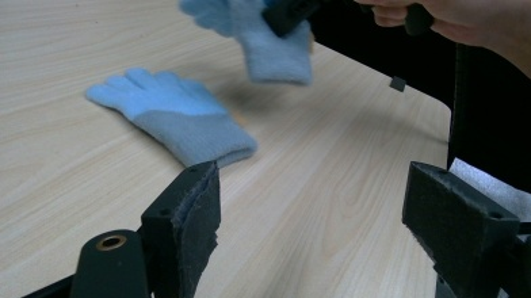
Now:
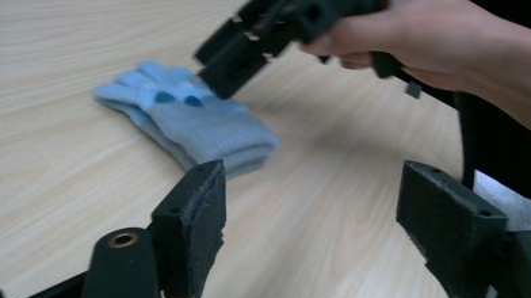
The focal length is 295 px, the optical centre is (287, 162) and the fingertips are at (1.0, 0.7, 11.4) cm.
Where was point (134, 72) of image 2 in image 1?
[123, 78]
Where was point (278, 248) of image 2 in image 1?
[270, 230]
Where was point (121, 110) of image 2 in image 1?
[114, 108]
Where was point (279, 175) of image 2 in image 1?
[269, 163]
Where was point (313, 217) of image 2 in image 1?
[303, 201]
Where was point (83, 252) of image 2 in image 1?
[81, 238]
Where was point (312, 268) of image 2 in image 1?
[304, 247]
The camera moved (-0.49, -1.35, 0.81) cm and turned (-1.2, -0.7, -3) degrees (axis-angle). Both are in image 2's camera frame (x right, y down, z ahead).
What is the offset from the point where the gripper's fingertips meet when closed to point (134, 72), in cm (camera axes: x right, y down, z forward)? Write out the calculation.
Same point in image 1: (123, 78)
Lens distortion: small
With the camera's turn undone = (123, 78) rotated by (1.2, 0.7, 3) degrees = (131, 63)
Parallax in y = 63 - 72 = -9 px, too small to triangulate
Depth ≈ 23.2 cm
Right of the camera = (x - centre x) × depth / focal length = (134 - 287) × 23.2 / 295 = -12.0 cm
Down from the camera = (y - centre y) × depth / focal length = (72 - 162) × 23.2 / 295 = -7.1 cm
Offset = (right, down, depth) - fingertips = (-12.0, -7.1, 23.2) - (1.0, 0.7, 11.4) = (-13.0, -7.8, 11.8) cm
If I closed now, would that point be between the fingertips? no
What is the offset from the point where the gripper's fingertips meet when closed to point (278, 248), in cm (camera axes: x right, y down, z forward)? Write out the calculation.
Same point in image 1: (270, 230)
Lens distortion: small
With the camera's turn undone = (270, 230) rotated by (1.2, 0.7, 3) degrees = (270, 223)
Parallax in y = 223 - 248 = -25 px
Pixels from centre = 223 - 162 = 61 px
Depth = (focal length × move down - pixels from centre × move ahead) / parallax = (295 × (-1.35) - 61 × 0.81) / (-25) = (-398.25 - 49.41) / (-25) = -447.66 / (-25) = 17.9 cm
Right of the camera = (x - centre x) × depth / focal length = (278 - 287) × 17.9 / 295 = -0.5 cm
Down from the camera = (y - centre y) × depth / focal length = (248 - 162) × 17.9 / 295 = 5.2 cm
Offset = (right, down, depth) - fingertips = (-0.5, 5.2, 17.9) - (1.0, 0.7, 11.4) = (-1.5, 4.5, 6.5) cm
If I closed now, would that point be between the fingertips? no
